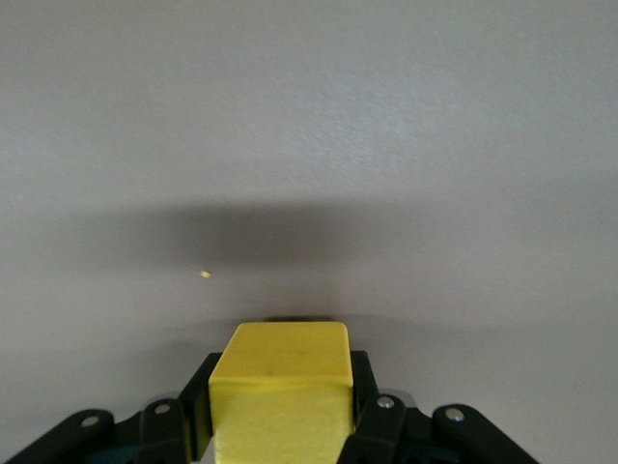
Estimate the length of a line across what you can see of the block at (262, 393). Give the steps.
Actual size ≈ 4.9 cm
Edge pixels: (210, 394), (352, 392)
Size in pixels = sqrt((352 - 210)^2 + (394 - 392)^2) = 142 px
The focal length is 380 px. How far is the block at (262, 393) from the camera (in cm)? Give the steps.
Distance = focal length * actual size / size in pixels = 380 * 4.9 / 142 = 13.1 cm
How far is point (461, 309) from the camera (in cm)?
18.1
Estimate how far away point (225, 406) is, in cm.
12.8
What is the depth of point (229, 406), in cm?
12.8
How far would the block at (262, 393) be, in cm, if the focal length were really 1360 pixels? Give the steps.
Distance = focal length * actual size / size in pixels = 1360 * 4.9 / 142 = 46.9 cm
